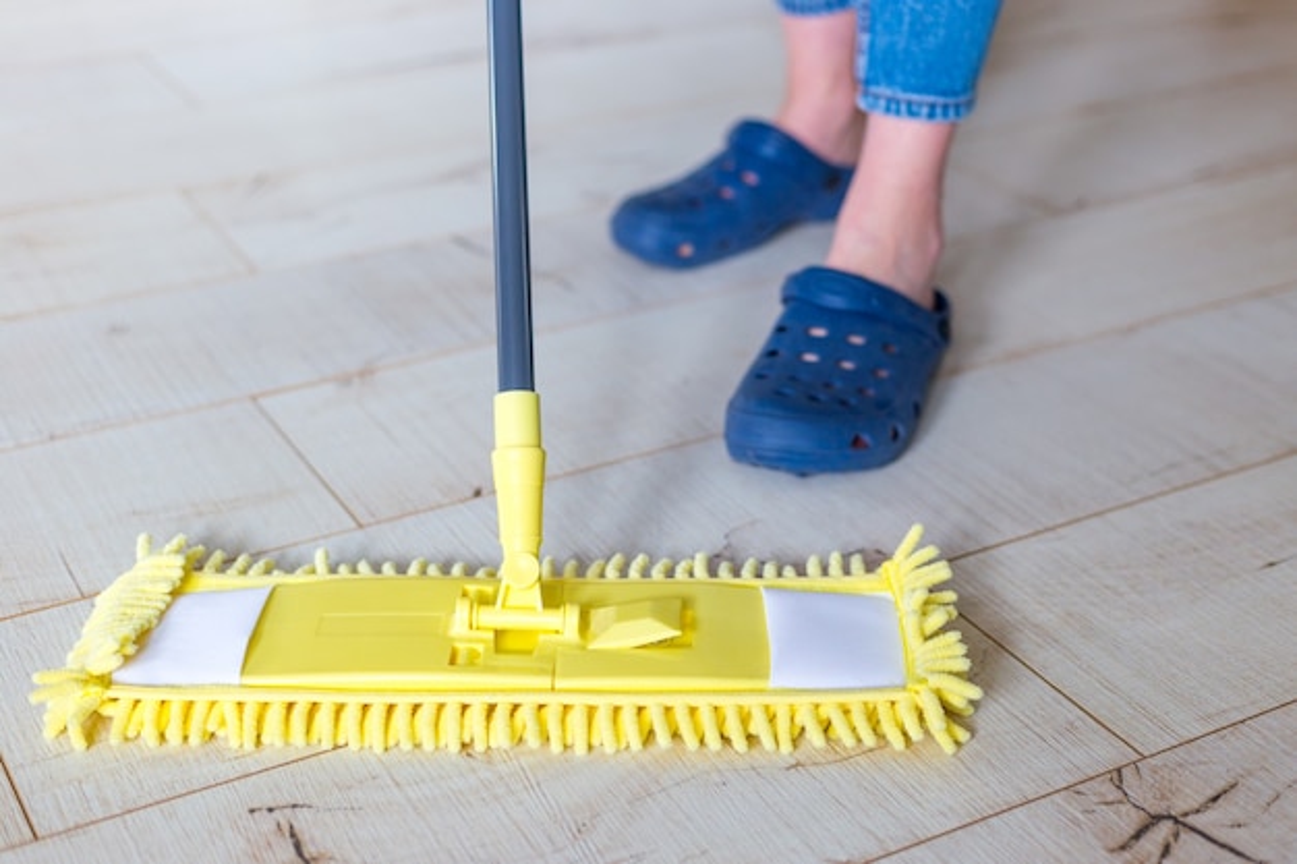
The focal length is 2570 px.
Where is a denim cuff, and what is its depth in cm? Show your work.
Position in the image: (916, 106)
Edge pixels: (858, 102), (972, 108)
Size in the image = sqrt((972 - 858)**2 + (108 - 102)**2) = 114 px
True size ~ 7.3 cm
Depth = focal length * true size / size in the image = 2570 * 7.3 / 114 = 164.6 cm
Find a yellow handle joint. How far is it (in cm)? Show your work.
Position in the image: (519, 496)
Edge pixels: (516, 390), (521, 608)
Size in the image = sqrt((521 - 516)**2 + (608 - 390)**2) = 218 px
True size ~ 11.2 cm
Depth = focal length * true size / size in the image = 2570 * 11.2 / 218 = 132.0 cm
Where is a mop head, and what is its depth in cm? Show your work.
Position in the image: (521, 684)
Edge pixels: (40, 676), (968, 659)
Size in the image = sqrt((968 - 40)**2 + (676 - 659)**2) = 928 px
True size ~ 47.3 cm
Depth = focal length * true size / size in the image = 2570 * 47.3 / 928 = 131.0 cm
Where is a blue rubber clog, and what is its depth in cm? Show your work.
Position in the image: (732, 199)
Edge pixels: (614, 241), (846, 166)
Size in the image = sqrt((846 - 614)**2 + (241 - 166)**2) = 244 px
True size ~ 17.8 cm
Depth = focal length * true size / size in the image = 2570 * 17.8 / 244 = 187.5 cm
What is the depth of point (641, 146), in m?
2.09
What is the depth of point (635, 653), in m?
1.30
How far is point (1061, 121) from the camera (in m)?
2.17
